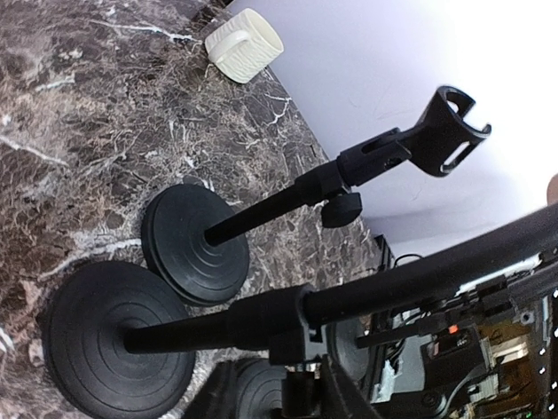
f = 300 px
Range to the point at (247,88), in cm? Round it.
47 centimeters.
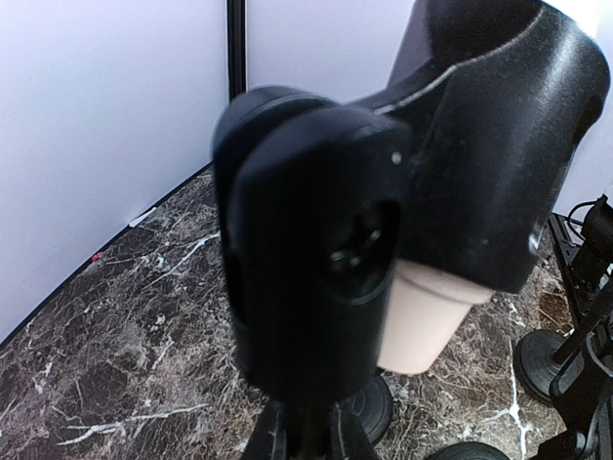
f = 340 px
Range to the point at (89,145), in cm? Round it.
41 centimeters.
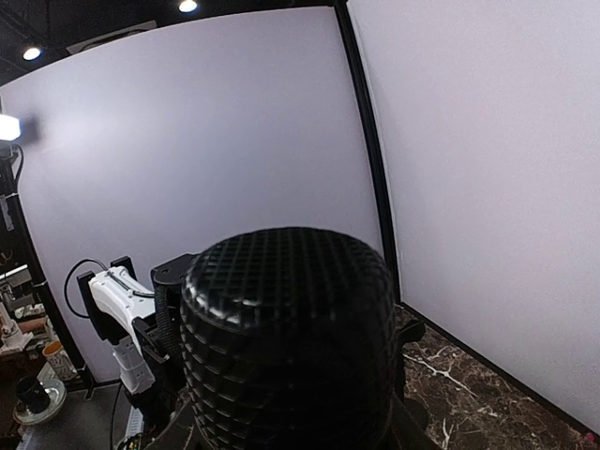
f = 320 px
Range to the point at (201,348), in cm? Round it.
5 centimeters.
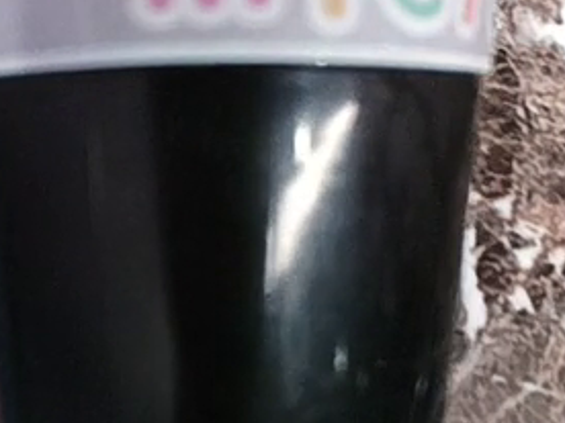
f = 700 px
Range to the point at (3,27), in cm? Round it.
5 centimeters.
